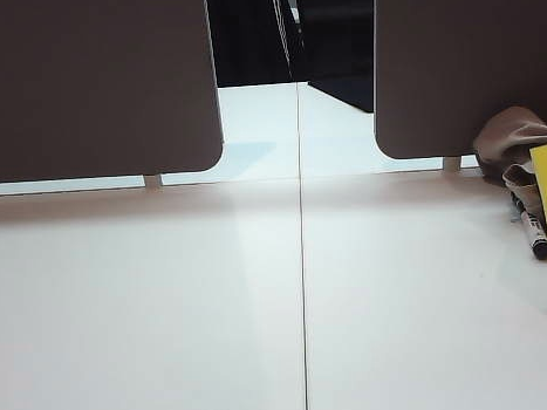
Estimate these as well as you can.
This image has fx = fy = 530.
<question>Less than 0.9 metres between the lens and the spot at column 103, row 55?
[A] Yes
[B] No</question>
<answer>A</answer>
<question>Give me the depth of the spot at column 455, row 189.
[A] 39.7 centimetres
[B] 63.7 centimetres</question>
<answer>B</answer>
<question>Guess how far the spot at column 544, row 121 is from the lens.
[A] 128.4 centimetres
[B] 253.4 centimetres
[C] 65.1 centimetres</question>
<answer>C</answer>
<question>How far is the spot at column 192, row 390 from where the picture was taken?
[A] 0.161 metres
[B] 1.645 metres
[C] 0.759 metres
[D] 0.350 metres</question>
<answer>D</answer>
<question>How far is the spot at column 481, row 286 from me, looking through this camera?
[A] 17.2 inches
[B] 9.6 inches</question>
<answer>A</answer>
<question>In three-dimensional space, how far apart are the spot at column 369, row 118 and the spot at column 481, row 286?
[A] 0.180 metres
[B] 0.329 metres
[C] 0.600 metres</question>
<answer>C</answer>
